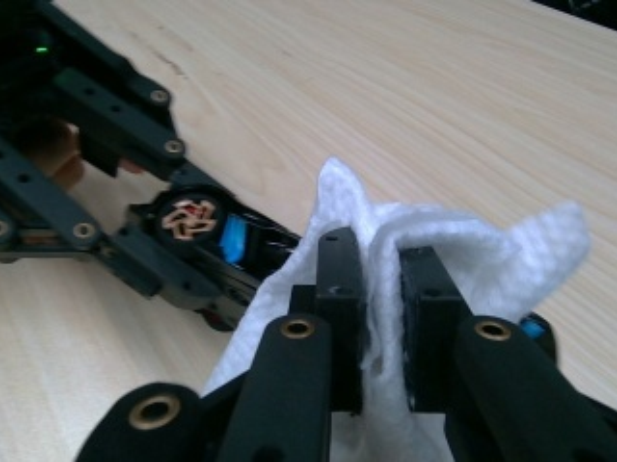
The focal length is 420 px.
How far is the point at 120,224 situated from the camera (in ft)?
0.737

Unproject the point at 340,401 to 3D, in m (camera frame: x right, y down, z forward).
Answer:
(0.006, 0.031, 0.077)

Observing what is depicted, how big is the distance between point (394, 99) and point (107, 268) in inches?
8.97

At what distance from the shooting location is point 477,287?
9.7cm

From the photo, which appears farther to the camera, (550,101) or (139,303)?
(550,101)

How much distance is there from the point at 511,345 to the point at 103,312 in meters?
0.178

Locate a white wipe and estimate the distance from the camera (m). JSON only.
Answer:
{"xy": [459, 253], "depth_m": 0.092}

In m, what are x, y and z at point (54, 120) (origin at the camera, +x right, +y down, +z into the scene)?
(-0.104, -0.046, 0.176)

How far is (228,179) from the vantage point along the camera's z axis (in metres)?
0.245

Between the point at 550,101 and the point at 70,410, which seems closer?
the point at 70,410

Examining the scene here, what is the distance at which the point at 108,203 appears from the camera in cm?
23.5

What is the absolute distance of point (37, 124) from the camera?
0.558 ft

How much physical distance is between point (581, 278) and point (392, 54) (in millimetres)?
229

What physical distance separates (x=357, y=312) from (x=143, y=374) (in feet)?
0.432

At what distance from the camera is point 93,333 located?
0.604 ft

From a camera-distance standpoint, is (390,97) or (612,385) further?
(390,97)

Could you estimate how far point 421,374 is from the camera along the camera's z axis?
0.074 m

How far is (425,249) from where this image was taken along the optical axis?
8.9 centimetres
